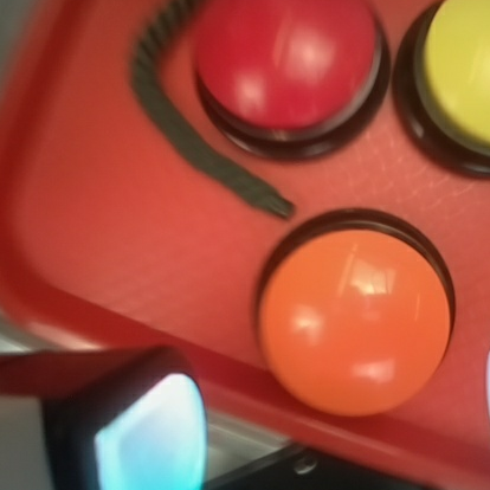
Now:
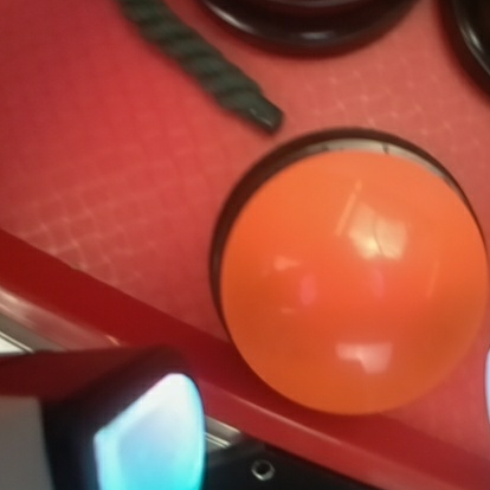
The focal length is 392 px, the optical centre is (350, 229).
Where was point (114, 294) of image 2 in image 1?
[189, 346]
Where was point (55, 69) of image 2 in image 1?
[132, 193]
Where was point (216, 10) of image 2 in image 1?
[239, 142]
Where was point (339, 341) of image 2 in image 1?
[351, 362]
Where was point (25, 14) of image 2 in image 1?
[104, 156]
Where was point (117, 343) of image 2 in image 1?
hidden
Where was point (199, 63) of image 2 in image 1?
[232, 180]
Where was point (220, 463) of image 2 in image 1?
[278, 464]
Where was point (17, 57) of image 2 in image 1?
[102, 187]
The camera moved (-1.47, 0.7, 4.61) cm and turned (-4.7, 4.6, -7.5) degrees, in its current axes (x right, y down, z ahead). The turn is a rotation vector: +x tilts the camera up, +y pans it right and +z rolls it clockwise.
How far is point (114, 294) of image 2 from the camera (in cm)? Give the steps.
Match in image 1: (189, 346)
Lens distortion: too large to triangulate
Depth by eye ≈ 12.1 cm
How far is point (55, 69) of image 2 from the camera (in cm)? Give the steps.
Match in image 1: (132, 193)
Lens distortion: too large to triangulate
Depth by eye ≈ 11.4 cm
